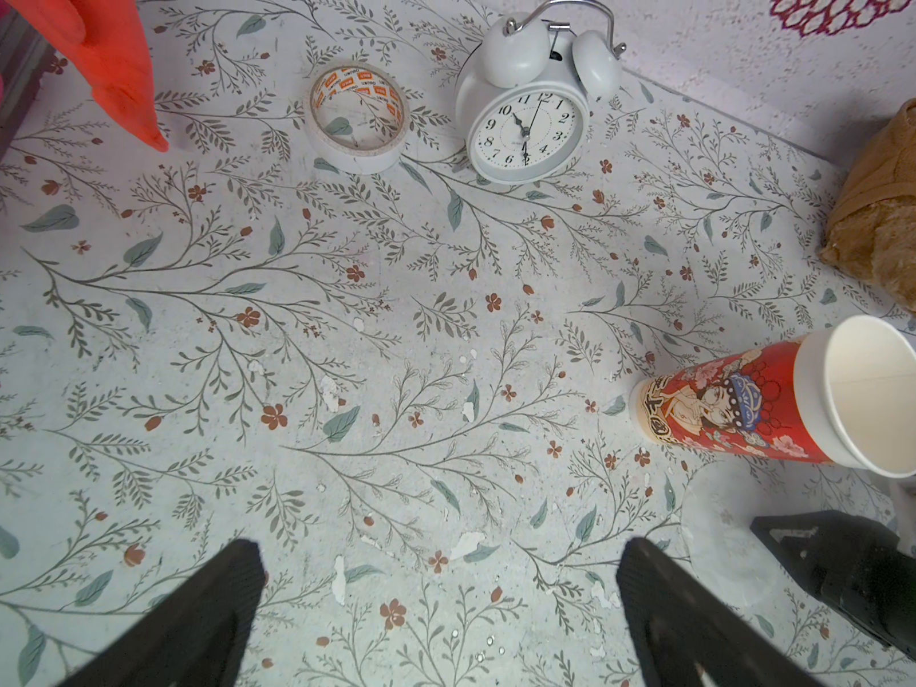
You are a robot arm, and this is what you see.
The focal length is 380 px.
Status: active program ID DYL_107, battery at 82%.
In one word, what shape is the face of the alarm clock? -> Round
Find the left/right offset of the milk tea cup at <759, 411> relative to the tips of the gripper. (Unit: millimeters) -> Estimate: 198 millimetres to the right.
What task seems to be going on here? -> The gripper seems to be about to handle one of the items on the floral-patterned surface, but it isn't clear which.
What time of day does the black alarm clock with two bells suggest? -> The alarm clock with two bells is white, not black.
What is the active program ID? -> DYL_107
Does reaching the spot at <722, 536> mean moving the hand left or right? -> Confirmed: right.
